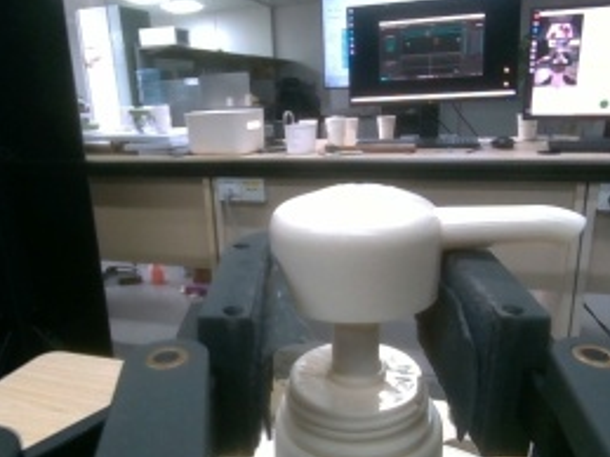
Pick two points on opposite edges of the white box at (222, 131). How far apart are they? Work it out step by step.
Physical size ≈ 25.8 cm
Edge pixels: (189, 131), (262, 131)
Size in the image = 262 − 189 = 73 px
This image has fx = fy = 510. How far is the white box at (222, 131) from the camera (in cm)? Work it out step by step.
Distance = focal length × physical size / size in the image = 510 × 25.8 / 73 = 180.2 cm
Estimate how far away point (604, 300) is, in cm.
167.8
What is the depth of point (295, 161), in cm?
130.3
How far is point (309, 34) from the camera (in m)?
4.465
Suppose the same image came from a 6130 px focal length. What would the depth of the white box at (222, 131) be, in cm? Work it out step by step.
Distance = focal length × physical size / size in the image = 6130 × 25.8 / 73 = 2166.5 cm
